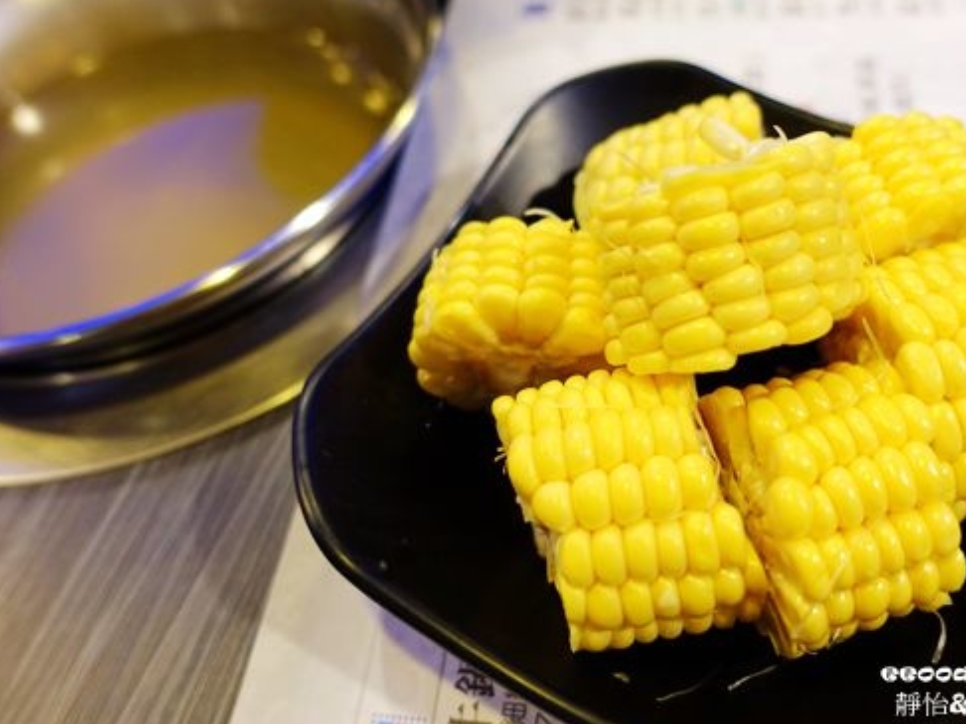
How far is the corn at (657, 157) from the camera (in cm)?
21.5
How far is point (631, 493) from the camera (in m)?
0.15
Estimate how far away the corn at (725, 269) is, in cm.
16.7
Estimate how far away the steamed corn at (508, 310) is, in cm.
20.0
